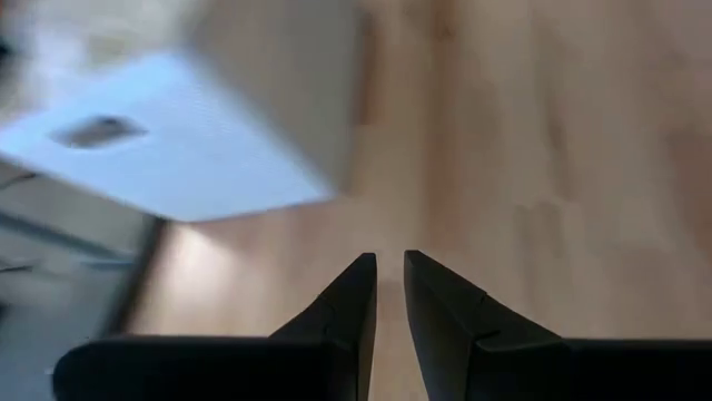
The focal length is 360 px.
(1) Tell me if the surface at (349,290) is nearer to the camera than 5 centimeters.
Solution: No.
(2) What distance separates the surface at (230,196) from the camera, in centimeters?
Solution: 39.3 centimeters.
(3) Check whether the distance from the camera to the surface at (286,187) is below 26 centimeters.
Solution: No.
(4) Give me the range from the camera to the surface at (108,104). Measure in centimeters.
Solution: 25.9 centimeters.
